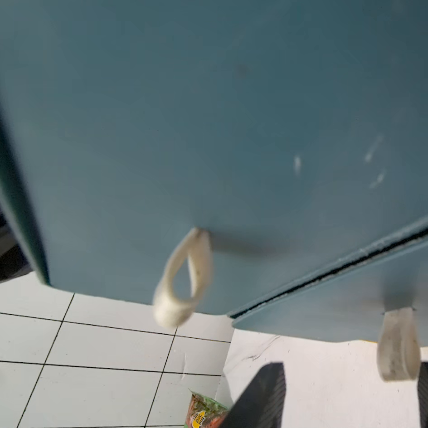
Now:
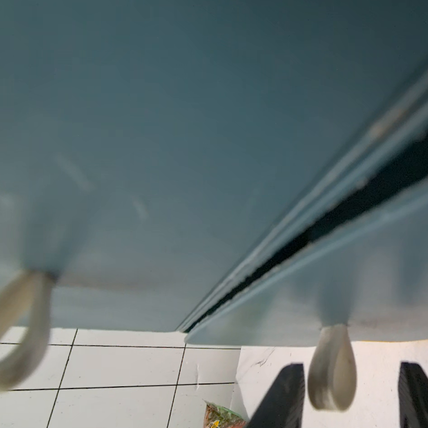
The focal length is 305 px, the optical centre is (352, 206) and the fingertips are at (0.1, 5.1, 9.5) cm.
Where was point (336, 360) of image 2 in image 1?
[406, 337]
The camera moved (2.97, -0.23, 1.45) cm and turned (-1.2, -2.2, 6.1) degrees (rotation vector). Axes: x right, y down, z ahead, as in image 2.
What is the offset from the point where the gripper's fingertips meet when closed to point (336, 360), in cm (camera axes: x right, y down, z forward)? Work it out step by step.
Match in image 1: (406, 337)
Lens distortion: small
Corrected for the turn = (406, 337) rotated by (1.2, 2.2, -6.1) degrees = (431, 323)
Parallax in x = 431 - 336 = 95 px
Pixels from centre = 431 - 352 = 79 px
Depth = (focal length · move right - pixels from centre · move ahead) / parallax = (305 · 2.97 - 79 · 1.45) / 95 = (905.85 - 114.55) / 95 = 791.3 / 95 = 8.3 cm
Right of the camera ≈ -0.4 cm
Down from the camera ≈ 3.9 cm
Offset = (right, down, depth) - fingertips = (-0.4, 3.9, 8.3) - (0.1, 5.1, 9.5) = (-0.5, -1.2, -1.2) cm
Would the fingertips close on that exact spot? maybe
